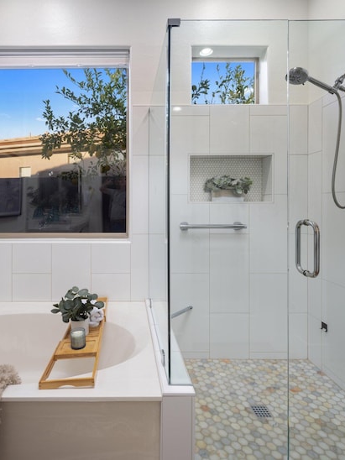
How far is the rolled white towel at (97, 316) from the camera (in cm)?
156.1
